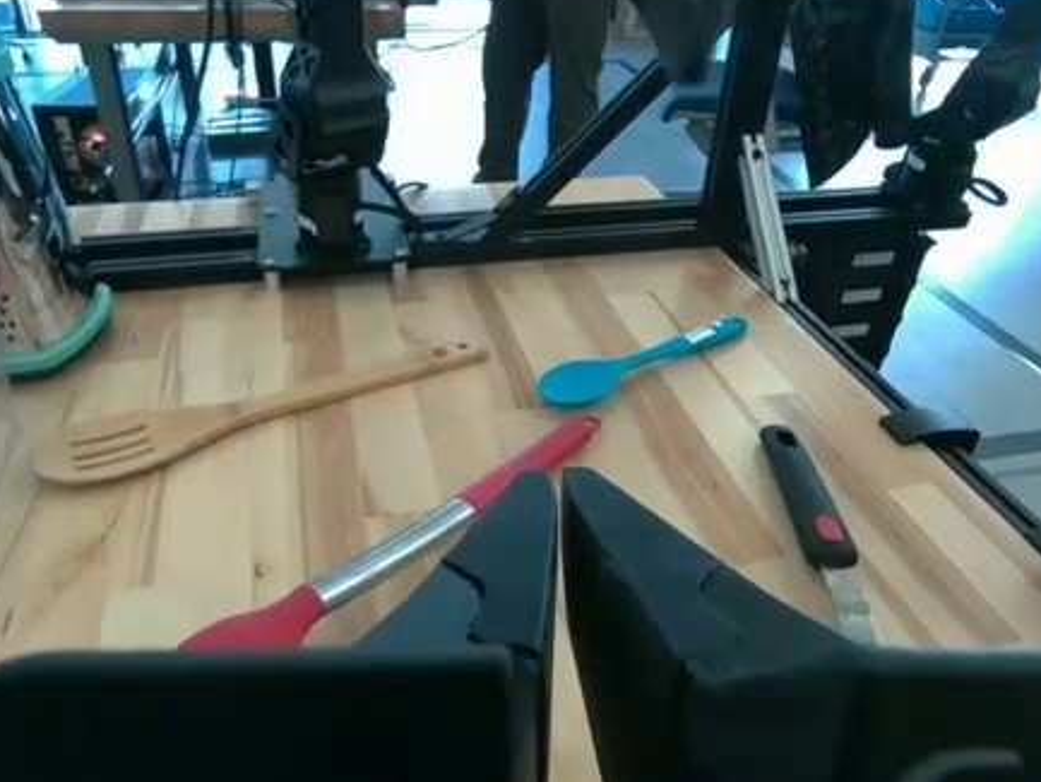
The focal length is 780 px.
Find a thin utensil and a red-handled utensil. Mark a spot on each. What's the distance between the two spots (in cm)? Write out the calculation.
Thin utensil: pixel (104, 448), depth ≈ 47.4 cm
Red-handled utensil: pixel (275, 626), depth ≈ 32.9 cm
Offset in the image plane ≈ 15.7 cm
Depth offset = 47.4 - 32.9 = 14.5 cm
Distance = √(offset in the image plane² + depth offset²) = √(15.7² + 14.5²) = 21.4 cm
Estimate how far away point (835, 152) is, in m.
2.073
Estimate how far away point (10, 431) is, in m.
0.489
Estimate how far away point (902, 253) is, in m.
0.798
